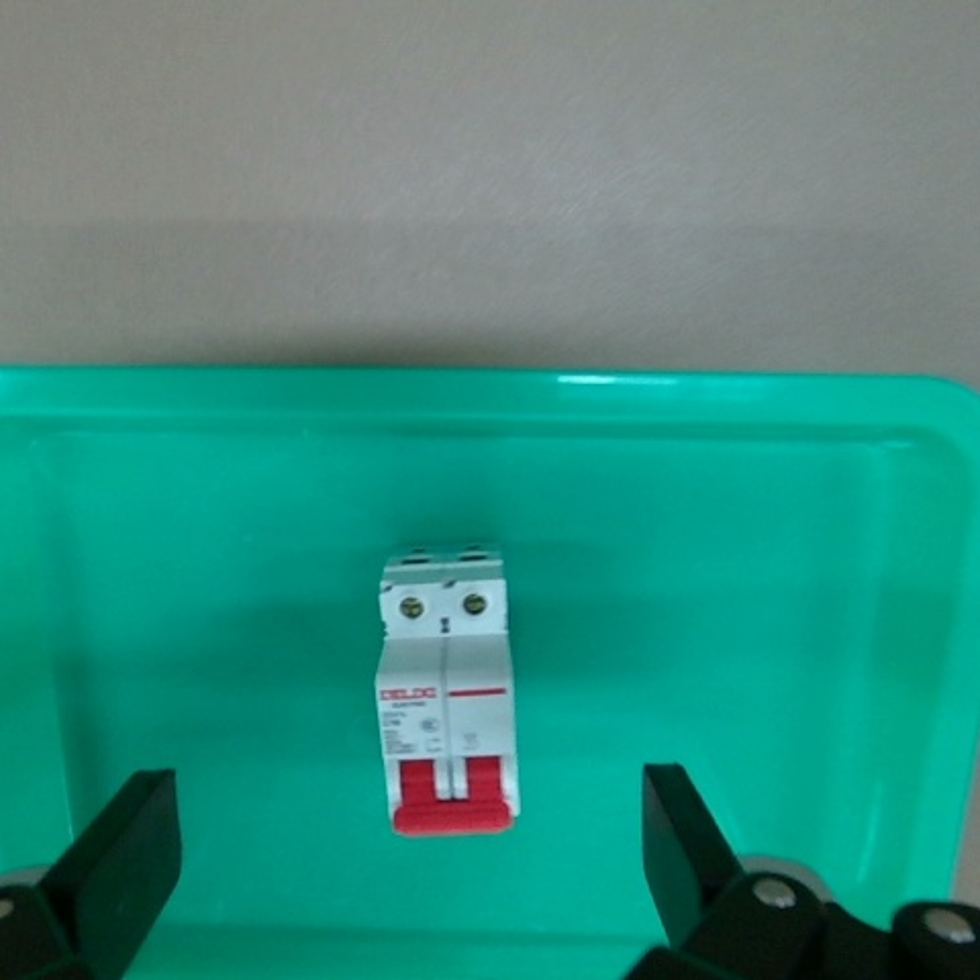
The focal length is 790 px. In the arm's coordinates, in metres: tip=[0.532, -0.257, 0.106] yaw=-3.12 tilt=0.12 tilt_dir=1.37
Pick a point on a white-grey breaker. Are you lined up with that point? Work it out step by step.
White-grey breaker: at (452, 691)
Spot straight below the gripper: (425, 671)
Gap right in the picture: about 0.008 m
Gap up in the picture: about -0.005 m
Picture right, in the arm's axes = (cos(yaw), sin(yaw)) = (cos(-3.12), sin(-3.12)) = (-1.000, -0.022)
Picture up, in the arm's axes = (-sin(yaw), cos(yaw)) = (0.022, -1.000)
Move = gap right * picture right + gap up * picture up = 0.008 * (-1.000, -0.022) + (-0.005) * (0.022, -1.000) = (-0.008, 0.005) m
Target = tip + move = (0.532, -0.257) + (-0.008, 0.005) = (0.524, -0.252) m
Length of the move = sqrt((-0.008)^2 + 0.005^2) = 0.009 m
Lined up (within 0.02 m)? 0.009 < 0.02, so yes
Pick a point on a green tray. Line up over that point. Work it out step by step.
Green tray: at (723, 574)
Spot straight below the gripper: (425, 671)
Gap right in the picture: about 0.097 m
Gap up in the picture: about 0.007 m
Picture right, in the arm's axes = (cos(yaw), sin(yaw)) = (cos(-3.12), sin(-3.12)) = (-1.000, -0.022)
Picture up, in the arm's axes = (-sin(yaw), cos(yaw)) = (0.022, -1.000)
Move = gap right * picture right + gap up * picture up = 0.097 * (-1.000, -0.022) + 0.007 * (0.022, -1.000) = (-0.097, -0.009) m
Target = tip + move = (0.532, -0.257) + (-0.097, -0.009) = (0.435, -0.266) m
Length of the move = sqrt((-0.097)^2 + (-0.009)^2) = 0.097 m
Lined up to begin with (within 0.02 m)? 0.097 >= 0.02, so no
